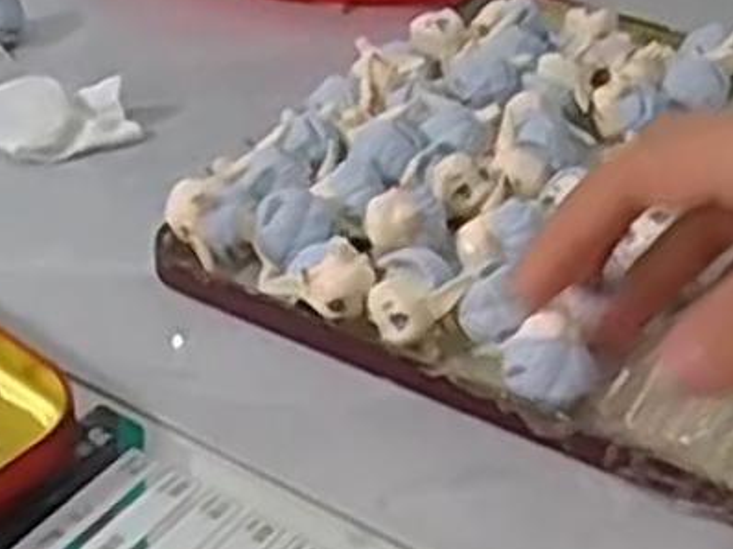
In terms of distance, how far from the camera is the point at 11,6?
52.7 centimetres

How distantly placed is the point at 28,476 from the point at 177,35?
244mm

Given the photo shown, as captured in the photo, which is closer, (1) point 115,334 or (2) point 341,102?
(1) point 115,334

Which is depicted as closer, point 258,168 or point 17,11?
point 258,168

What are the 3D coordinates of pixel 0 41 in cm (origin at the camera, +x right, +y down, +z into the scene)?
(-13.8, -8.8, 52.5)

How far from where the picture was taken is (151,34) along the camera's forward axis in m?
0.538

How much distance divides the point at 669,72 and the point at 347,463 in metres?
0.219

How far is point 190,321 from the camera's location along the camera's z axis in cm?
39.8

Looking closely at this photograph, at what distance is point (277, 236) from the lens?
0.398 meters

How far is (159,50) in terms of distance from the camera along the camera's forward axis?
530 mm

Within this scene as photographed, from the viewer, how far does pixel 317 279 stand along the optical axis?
1.240ft

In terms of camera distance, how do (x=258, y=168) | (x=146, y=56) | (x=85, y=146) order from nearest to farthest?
(x=258, y=168), (x=85, y=146), (x=146, y=56)

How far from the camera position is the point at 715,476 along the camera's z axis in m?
0.343

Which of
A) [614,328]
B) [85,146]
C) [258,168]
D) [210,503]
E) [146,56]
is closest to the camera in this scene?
[210,503]

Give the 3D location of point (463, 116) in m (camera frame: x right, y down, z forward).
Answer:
(0.032, -0.051, 0.454)

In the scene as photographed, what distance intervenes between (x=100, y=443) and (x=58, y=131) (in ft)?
0.468

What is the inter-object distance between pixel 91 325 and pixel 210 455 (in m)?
0.063

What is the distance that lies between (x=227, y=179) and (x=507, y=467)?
0.412ft

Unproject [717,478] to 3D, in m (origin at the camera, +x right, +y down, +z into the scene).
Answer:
(0.086, 0.050, 0.343)

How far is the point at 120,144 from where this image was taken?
47.5cm

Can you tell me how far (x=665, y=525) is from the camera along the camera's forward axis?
1.124ft

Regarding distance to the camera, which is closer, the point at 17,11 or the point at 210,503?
the point at 210,503

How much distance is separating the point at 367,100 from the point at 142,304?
4.57 inches
